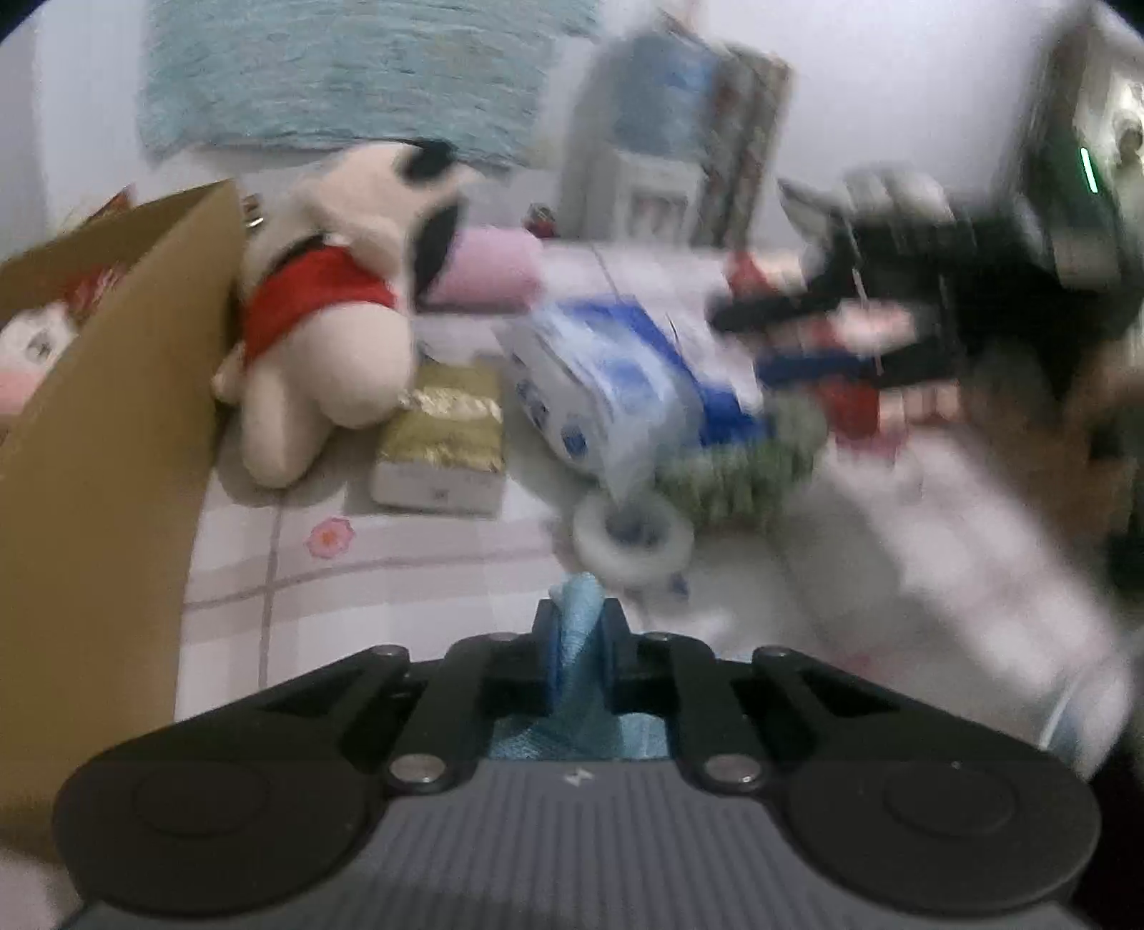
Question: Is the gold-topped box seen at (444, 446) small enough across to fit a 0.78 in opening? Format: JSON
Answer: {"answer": false}

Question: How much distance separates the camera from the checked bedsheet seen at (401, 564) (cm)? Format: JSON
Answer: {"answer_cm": 19.0}

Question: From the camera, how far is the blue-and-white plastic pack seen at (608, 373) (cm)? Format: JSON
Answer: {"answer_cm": 20.2}

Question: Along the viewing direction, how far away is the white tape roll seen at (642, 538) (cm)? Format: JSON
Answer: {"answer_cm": 20.9}

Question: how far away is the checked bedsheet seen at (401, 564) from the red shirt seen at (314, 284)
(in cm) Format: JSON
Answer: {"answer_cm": 11.5}

